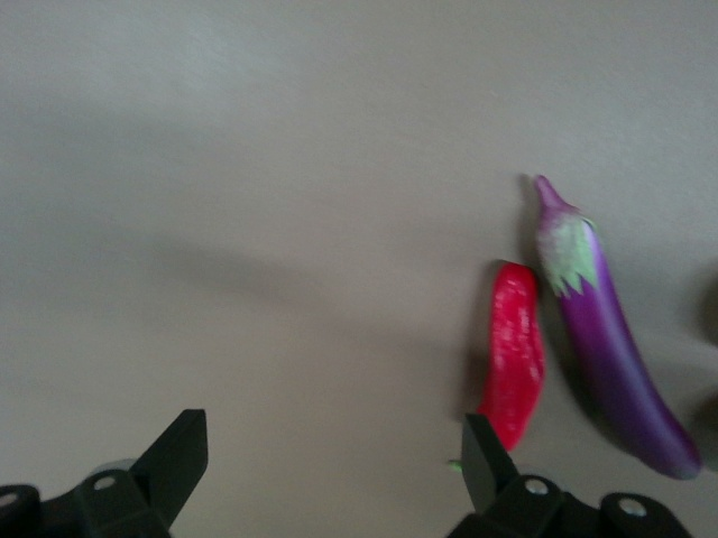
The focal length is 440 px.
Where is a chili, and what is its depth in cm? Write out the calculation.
Pixel: (514, 354)
Opposite edges: (489, 354), (544, 361)
Size in pixels = √((544 - 489)² + (361 - 354)²) = 55 px
Real size ≈ 3.7 cm
Depth = focal length × real size / size in pixels = 440 × 3.7 / 55 = 29.6 cm
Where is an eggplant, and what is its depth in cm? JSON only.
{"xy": [610, 348], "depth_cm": 28.4}
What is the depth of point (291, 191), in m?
0.302
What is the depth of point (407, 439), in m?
0.350
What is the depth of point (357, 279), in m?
0.317
